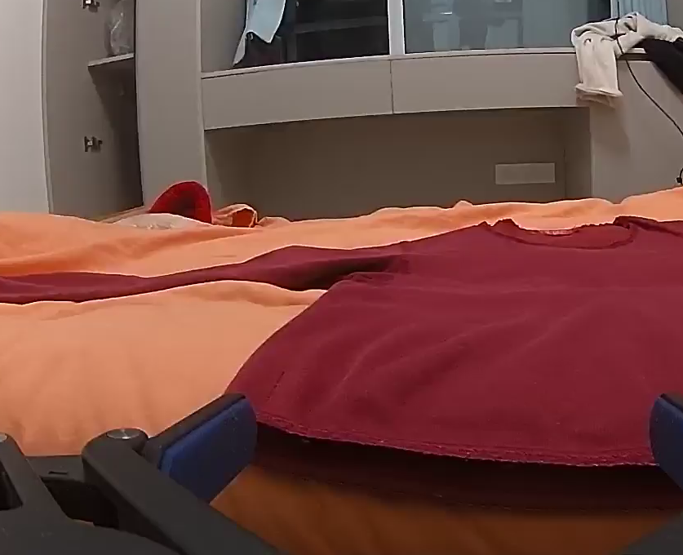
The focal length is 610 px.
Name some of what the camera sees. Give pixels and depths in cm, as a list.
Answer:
- bedcover (38, 358): 33.5 cm

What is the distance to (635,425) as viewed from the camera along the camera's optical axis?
0.223 meters

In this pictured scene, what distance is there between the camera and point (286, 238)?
76.9 cm

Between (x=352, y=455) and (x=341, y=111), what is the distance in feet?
6.398

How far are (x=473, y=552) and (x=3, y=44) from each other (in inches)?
86.75

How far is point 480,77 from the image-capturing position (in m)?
1.961

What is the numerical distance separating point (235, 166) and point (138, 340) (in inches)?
87.10

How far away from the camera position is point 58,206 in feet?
7.093

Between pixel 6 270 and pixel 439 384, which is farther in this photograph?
pixel 6 270

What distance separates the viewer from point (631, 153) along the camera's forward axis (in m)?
1.894

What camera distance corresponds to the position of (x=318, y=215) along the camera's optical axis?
2.700m

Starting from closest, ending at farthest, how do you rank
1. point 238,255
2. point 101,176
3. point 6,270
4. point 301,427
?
point 301,427, point 6,270, point 238,255, point 101,176

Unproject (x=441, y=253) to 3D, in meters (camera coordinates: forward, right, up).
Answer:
(0.639, 0.105, 0.025)

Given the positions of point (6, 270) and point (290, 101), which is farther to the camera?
point (290, 101)

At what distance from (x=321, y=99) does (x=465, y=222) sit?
1.399 m

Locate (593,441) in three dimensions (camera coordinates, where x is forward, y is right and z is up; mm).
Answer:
(216, 96, -65)

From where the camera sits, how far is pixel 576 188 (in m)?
2.259

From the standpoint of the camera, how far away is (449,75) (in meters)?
1.979
